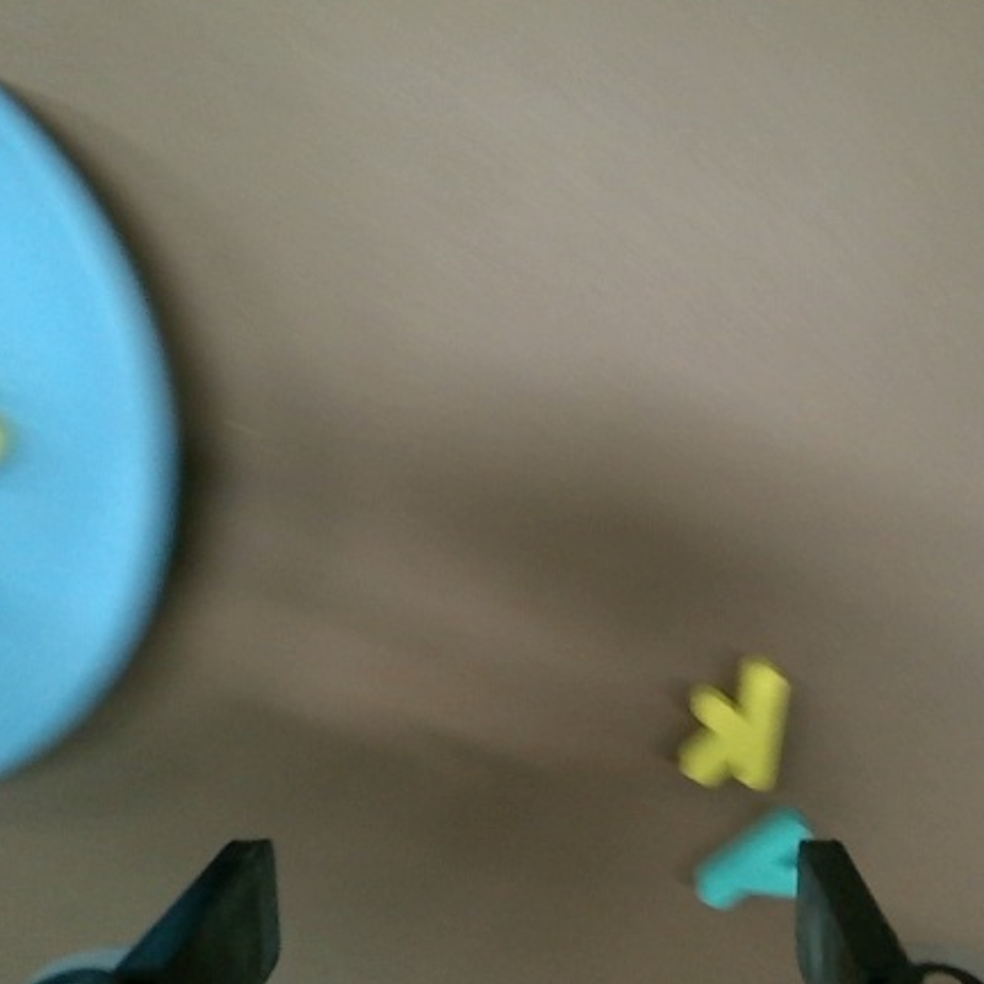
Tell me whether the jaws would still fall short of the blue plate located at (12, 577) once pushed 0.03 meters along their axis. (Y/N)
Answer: Y.
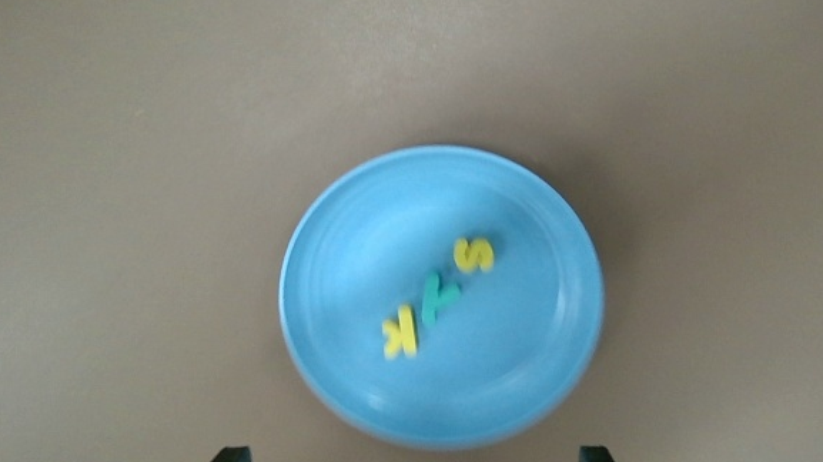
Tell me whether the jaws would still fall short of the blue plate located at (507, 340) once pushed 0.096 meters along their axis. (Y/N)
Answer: Y.
